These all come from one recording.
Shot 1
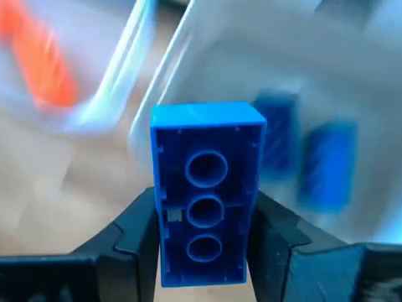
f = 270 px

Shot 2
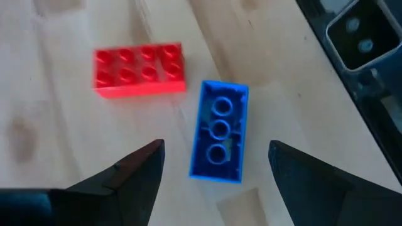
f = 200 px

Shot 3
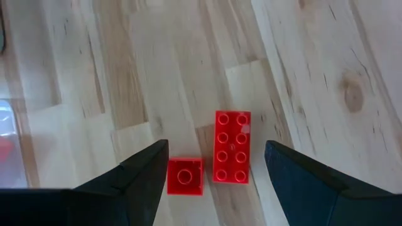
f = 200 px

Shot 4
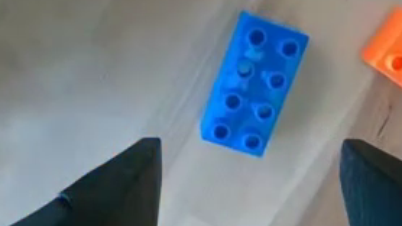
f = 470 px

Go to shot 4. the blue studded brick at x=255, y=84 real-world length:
6.4 cm
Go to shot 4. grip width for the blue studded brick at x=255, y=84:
3.3 cm
